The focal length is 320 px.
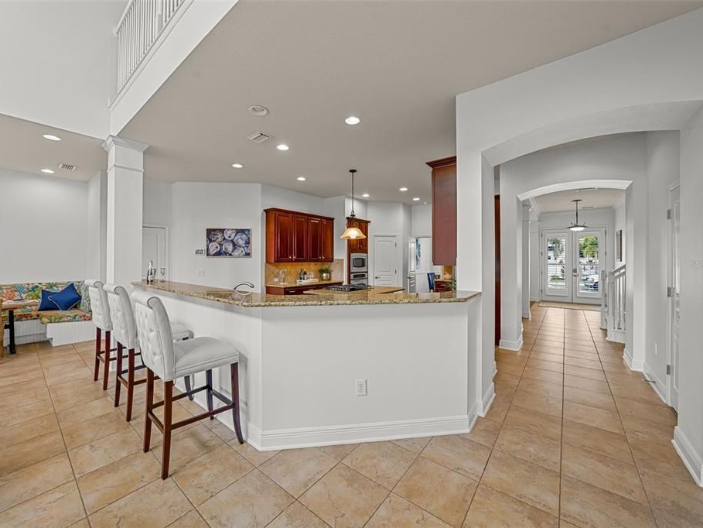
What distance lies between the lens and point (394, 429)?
2.41m

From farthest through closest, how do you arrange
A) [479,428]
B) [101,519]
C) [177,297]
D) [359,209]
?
[359,209], [177,297], [479,428], [101,519]

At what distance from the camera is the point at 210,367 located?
2145 mm

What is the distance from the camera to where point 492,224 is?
300 cm

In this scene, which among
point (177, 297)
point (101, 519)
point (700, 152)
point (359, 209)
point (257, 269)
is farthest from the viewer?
point (359, 209)

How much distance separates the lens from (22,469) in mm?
1970

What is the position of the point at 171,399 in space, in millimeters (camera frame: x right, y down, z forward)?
(-1114, 835, 1952)

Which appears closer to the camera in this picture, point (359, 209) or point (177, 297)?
point (177, 297)

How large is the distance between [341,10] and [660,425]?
148 inches

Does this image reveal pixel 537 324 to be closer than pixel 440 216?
No

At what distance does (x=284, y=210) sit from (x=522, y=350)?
4.70 m

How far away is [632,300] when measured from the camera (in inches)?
168

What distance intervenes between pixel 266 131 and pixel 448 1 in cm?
227

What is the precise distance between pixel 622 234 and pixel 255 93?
7510mm

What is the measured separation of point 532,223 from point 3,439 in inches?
454

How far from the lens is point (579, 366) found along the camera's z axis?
13.5 ft

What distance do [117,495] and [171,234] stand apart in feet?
16.1

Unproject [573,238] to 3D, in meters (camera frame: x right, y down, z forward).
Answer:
(6.50, -0.74, 9.83)

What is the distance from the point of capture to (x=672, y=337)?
9.93ft

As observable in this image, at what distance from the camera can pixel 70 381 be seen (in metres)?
3.37

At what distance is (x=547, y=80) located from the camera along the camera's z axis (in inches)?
94.1

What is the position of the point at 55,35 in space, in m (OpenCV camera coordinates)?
(-3.17, -2.44, 3.33)

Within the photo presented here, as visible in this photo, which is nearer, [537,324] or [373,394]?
[373,394]
